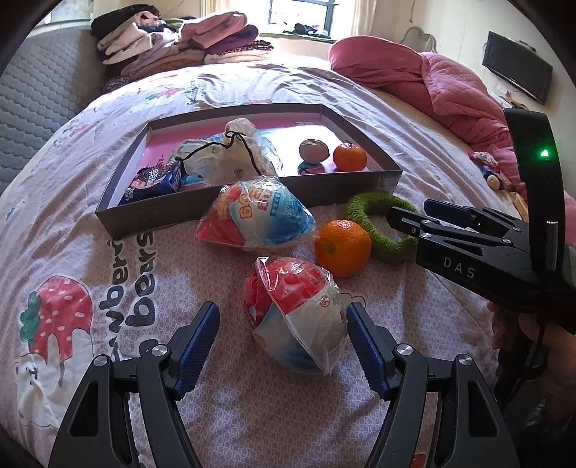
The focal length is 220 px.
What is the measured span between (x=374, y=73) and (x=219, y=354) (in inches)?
36.90

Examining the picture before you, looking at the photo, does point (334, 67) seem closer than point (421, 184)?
No

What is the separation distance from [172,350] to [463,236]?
6.61 inches

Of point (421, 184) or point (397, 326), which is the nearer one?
point (397, 326)

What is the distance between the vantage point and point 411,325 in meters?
0.140

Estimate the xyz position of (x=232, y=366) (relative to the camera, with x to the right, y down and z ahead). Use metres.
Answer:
(-0.031, 0.071, 0.116)

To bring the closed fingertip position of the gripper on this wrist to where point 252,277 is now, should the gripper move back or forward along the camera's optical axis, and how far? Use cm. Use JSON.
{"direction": "back", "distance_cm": 1.8}

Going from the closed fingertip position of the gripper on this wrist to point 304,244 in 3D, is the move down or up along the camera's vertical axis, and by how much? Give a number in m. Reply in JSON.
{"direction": "up", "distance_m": 0.036}

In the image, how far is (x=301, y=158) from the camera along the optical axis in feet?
0.817

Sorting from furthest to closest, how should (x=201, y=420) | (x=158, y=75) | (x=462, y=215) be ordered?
(x=158, y=75) > (x=462, y=215) > (x=201, y=420)

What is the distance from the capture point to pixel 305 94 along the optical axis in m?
0.446

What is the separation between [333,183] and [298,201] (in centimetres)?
6.5

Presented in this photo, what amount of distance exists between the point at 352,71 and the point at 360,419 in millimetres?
969

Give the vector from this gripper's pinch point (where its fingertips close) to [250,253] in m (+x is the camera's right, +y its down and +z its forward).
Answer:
(-0.024, -0.030, 0.028)

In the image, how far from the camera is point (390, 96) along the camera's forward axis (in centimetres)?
60.8

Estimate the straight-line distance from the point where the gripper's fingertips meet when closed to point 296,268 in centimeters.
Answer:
3.3

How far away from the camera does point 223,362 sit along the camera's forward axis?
0.117m

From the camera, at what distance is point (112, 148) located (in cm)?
25.6

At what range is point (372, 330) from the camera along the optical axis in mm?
87

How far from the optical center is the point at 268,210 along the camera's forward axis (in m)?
0.128

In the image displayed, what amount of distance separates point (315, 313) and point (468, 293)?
6.79 inches

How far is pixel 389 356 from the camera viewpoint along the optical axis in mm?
70

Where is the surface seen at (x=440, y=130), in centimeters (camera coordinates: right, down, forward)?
(46.4, -34.7, 47.5)

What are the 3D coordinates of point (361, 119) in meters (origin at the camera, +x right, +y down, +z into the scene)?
(0.150, -0.249, 0.365)

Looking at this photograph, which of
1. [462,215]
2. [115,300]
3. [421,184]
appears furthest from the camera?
[421,184]

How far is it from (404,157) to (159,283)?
346mm

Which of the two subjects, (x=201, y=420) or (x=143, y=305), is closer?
(x=201, y=420)
